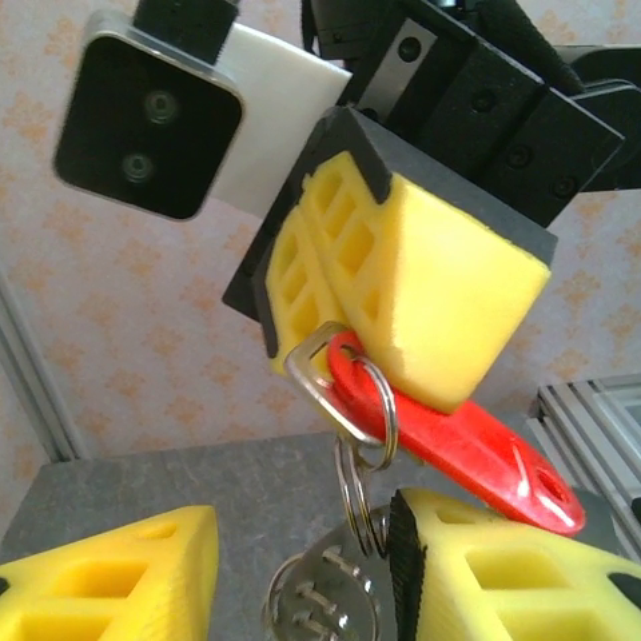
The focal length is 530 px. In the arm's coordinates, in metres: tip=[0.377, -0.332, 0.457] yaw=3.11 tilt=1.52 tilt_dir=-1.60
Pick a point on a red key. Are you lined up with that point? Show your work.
Red key: at (465, 440)
Going straight down, the gripper lands at: (304, 516)
Offset right in the image ≈ 0.028 m
Offset up in the image ≈ -0.002 m
Image right, in the arm's axes = (cos(yaw), sin(yaw)) = (cos(3.11), sin(3.11)) = (-1.000, 0.032)
Image up, in the arm's axes = (-sin(yaw), cos(yaw)) = (-0.032, -1.000)
Move = offset right * image right + offset up * image up = 0.028 * (-1.000, 0.032) + (-0.002) * (-0.032, -1.000) = (-0.028, 0.003) m
Goal = tip + move = (0.377, -0.332) + (-0.028, 0.003) = (0.349, -0.329) m
Length of the move = sqrt((-0.028)^2 + 0.003^2) = 0.028 m
Lined up (within 0.02 m)? 0.028 >= 0.02, so no
